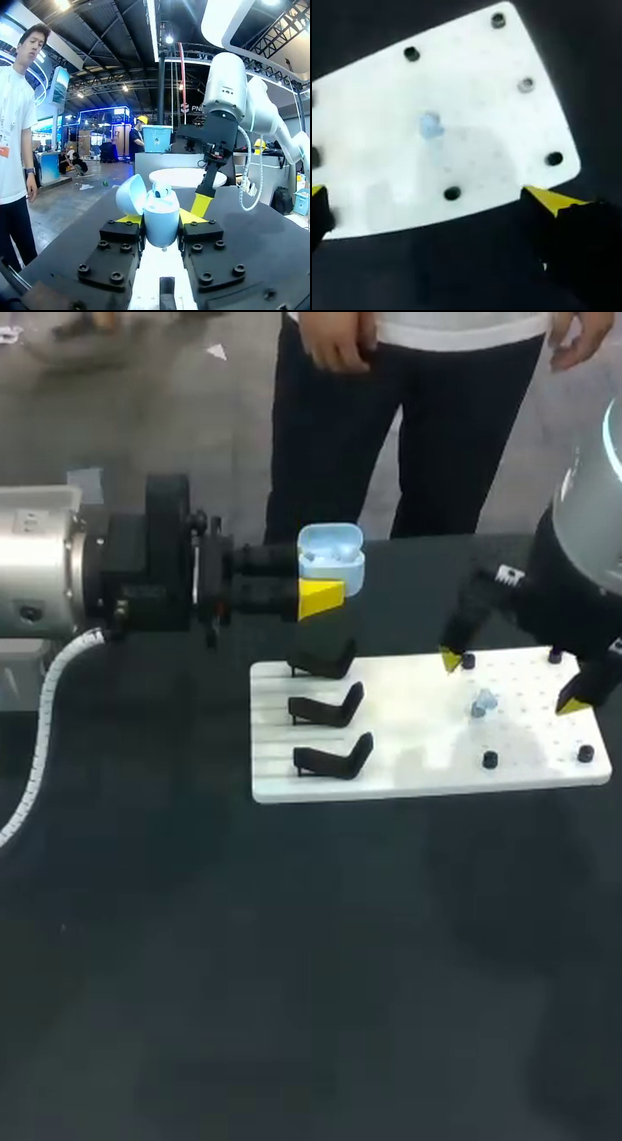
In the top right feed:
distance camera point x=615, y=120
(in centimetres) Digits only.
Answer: 19.1
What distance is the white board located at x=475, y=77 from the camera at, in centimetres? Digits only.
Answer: 20.5
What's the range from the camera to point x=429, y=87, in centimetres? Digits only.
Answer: 21.0
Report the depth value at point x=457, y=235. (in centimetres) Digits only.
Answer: 20.7
